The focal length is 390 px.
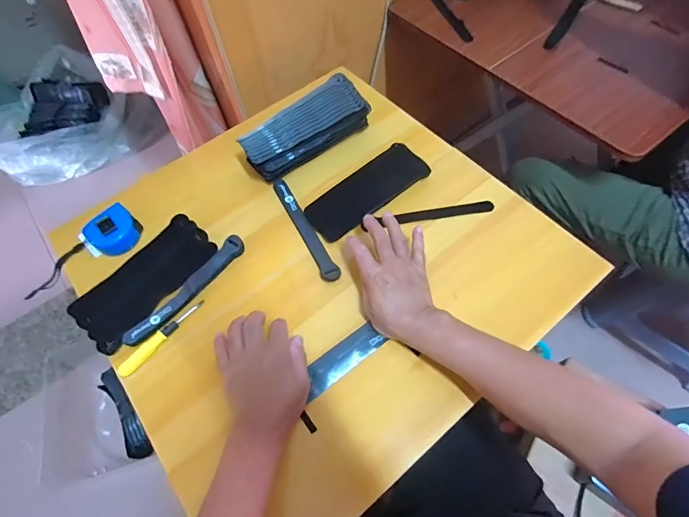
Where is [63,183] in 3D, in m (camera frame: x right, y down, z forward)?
(-0.956, -0.256, 1.331)

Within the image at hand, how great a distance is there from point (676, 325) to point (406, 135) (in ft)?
2.451

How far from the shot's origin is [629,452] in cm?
31.9

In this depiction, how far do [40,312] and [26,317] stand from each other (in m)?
0.035

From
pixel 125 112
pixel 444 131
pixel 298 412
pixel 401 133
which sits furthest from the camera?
pixel 125 112

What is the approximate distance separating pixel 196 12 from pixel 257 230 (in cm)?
38.7

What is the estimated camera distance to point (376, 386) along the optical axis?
18.55 inches

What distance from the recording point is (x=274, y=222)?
0.596 meters

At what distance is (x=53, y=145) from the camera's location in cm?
124.5

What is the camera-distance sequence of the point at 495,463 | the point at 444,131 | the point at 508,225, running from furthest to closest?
the point at 444,131
the point at 508,225
the point at 495,463

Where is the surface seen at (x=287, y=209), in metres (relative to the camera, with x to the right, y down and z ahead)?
(-0.088, -0.076, 0.606)

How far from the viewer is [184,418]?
1.549 feet

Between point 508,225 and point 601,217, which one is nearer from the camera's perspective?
point 508,225

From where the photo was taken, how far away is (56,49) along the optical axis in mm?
1455

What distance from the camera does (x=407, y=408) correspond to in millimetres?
463

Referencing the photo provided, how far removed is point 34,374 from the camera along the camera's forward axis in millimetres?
1000

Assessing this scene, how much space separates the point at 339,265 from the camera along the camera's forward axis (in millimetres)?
556

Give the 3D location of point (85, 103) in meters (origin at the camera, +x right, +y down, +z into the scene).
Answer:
(-0.920, -0.550, 1.392)

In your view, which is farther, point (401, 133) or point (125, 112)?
point (125, 112)

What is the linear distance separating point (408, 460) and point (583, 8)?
91.8 cm

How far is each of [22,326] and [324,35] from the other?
3.691 ft

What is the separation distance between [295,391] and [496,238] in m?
0.362

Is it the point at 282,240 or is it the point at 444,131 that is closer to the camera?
the point at 282,240
